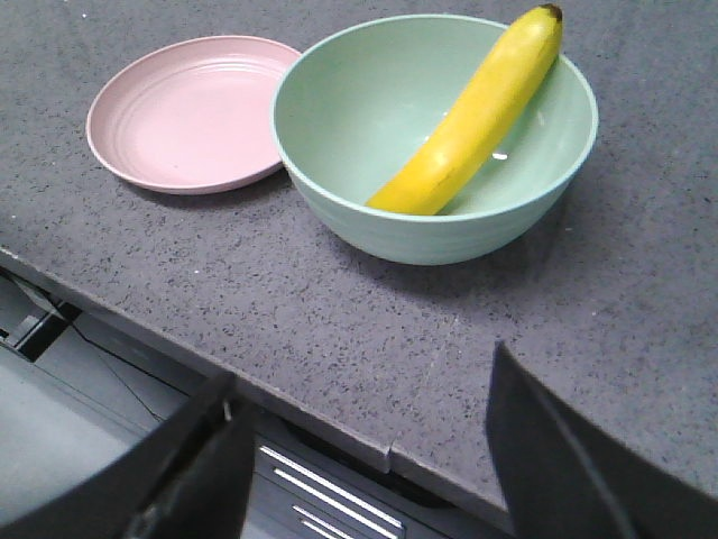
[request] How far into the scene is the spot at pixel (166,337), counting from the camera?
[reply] 35.7 cm
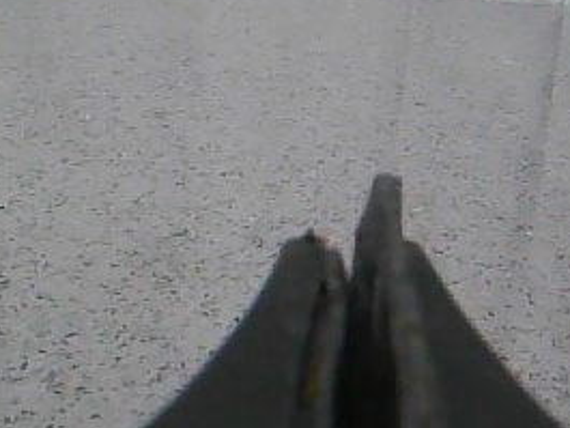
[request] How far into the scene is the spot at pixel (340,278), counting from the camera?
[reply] 11.9 cm
